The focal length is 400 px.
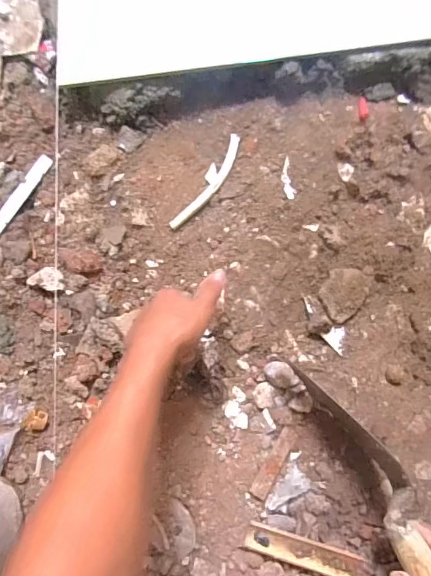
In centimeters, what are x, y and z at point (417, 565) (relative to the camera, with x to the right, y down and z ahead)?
(18.1, 24.9, 36.5)

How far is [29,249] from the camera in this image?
52.8 cm

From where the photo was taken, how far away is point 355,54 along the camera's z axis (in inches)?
18.97

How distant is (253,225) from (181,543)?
0.387 m

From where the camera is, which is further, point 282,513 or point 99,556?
point 282,513

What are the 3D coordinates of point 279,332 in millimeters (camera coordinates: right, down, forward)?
(77, 53, 486)

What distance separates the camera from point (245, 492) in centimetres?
46.6

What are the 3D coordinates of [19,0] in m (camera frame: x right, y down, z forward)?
(-0.280, -0.411, 0.573)

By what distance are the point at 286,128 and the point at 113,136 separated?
23.3 cm

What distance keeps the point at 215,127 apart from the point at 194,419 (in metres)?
0.379

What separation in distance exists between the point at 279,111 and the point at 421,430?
1.373 feet

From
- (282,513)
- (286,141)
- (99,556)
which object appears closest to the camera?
(99,556)

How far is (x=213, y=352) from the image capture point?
1.657 feet

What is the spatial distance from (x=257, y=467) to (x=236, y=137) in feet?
1.336

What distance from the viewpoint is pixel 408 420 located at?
17.82 inches

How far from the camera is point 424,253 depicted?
482 mm

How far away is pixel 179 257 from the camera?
1.701ft

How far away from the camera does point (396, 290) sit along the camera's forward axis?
1.582ft

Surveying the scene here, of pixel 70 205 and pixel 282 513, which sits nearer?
pixel 282 513

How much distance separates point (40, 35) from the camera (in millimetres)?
570

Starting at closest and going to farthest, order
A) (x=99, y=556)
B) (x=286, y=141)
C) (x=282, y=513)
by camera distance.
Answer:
(x=99, y=556) → (x=282, y=513) → (x=286, y=141)

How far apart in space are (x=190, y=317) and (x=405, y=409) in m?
0.272

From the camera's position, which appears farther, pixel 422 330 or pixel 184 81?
pixel 184 81
